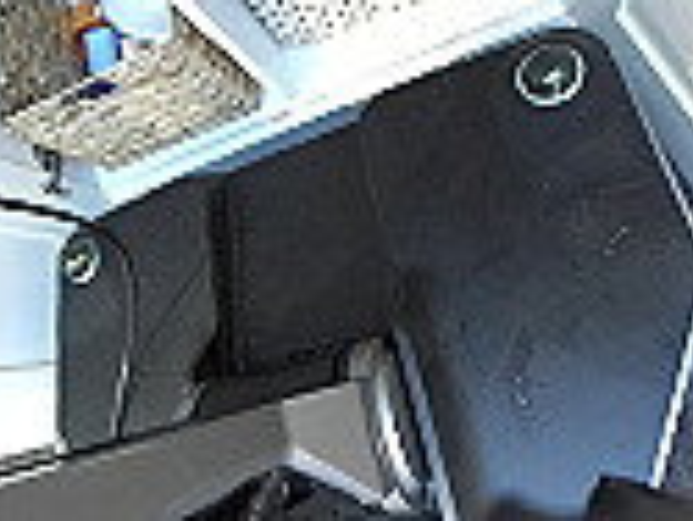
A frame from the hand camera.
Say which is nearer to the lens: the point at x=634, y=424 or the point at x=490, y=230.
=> The point at x=634, y=424
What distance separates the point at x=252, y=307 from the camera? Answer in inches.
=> ~20.0 inches
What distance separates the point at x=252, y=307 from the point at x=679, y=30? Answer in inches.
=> ~18.8 inches
